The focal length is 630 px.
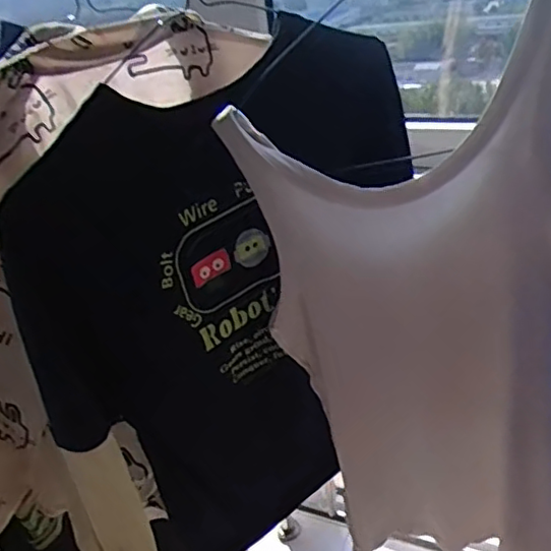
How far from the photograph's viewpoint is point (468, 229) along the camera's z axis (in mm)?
492

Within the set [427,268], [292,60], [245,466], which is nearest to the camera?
[292,60]

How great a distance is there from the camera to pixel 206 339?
57.9 cm

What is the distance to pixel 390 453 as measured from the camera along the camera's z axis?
2.090 feet

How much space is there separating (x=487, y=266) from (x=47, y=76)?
1.292 feet

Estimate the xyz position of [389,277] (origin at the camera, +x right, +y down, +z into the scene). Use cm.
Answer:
(9.7, 0.1, 53.5)

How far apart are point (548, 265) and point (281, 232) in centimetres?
20.9

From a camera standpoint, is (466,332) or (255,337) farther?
(255,337)

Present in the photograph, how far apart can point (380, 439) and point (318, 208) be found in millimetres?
270

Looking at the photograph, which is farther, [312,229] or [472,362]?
[472,362]

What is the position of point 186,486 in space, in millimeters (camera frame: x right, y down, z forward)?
(-93, 221, 662)

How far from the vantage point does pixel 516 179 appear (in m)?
0.460

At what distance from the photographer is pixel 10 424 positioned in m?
0.598

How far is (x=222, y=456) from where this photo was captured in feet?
2.167

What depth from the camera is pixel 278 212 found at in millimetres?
489

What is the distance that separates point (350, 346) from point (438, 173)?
186 millimetres

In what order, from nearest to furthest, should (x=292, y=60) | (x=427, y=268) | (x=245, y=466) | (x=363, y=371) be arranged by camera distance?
(x=292, y=60) < (x=427, y=268) < (x=363, y=371) < (x=245, y=466)

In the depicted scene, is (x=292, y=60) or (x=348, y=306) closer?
(x=292, y=60)

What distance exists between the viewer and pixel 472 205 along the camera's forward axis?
0.480 meters

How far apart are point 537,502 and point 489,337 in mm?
171

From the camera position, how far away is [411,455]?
63.7cm

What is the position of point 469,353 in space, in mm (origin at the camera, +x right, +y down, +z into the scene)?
(174, 70, 564)

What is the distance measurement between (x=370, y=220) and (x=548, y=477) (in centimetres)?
29.6
